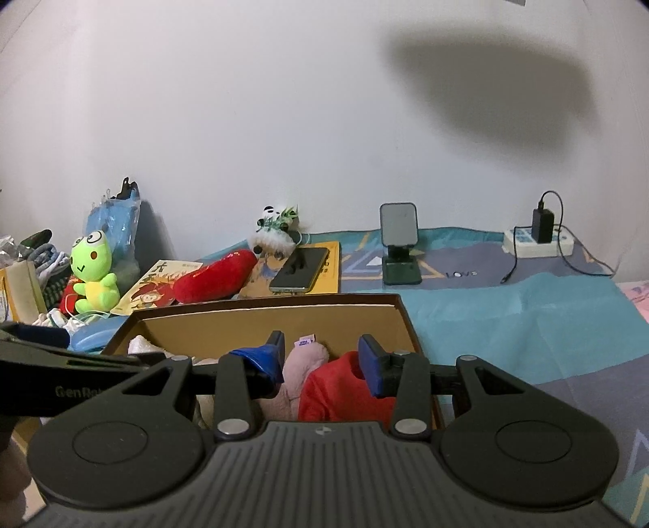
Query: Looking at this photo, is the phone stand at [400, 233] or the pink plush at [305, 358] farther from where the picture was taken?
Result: the phone stand
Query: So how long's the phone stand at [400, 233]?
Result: ~14.6 centimeters
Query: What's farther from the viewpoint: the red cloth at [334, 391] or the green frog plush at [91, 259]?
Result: the green frog plush
